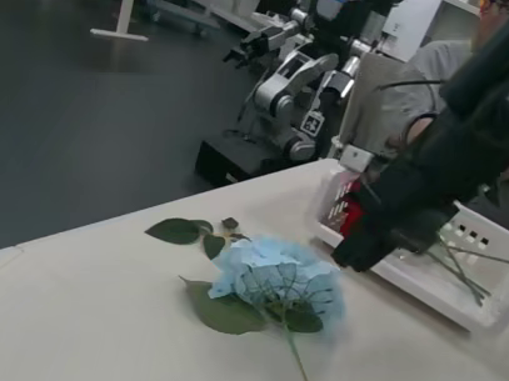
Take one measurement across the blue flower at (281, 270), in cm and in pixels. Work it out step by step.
Real size ≈ 7.7 cm
Edge pixels: (274, 305), (288, 243)
Size in pixels = √((288 - 274)² + (305 - 243)²) = 64 px
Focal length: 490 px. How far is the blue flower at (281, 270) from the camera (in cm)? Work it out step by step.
Depth = focal length · real size / size in pixels = 490 · 7.7 / 64 = 59.0 cm
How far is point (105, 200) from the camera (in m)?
2.140
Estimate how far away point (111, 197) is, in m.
2.167
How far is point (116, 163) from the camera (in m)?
2.449
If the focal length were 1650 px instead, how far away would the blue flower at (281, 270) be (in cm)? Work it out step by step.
Depth = focal length · real size / size in pixels = 1650 · 7.7 / 64 = 198.5 cm
